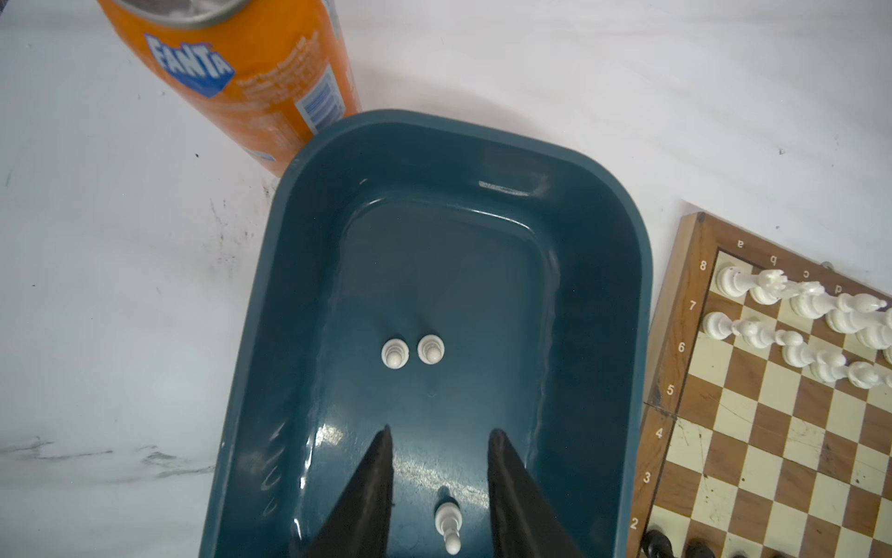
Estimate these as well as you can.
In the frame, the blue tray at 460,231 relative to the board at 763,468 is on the left.
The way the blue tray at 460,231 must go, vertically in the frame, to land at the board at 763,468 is down.
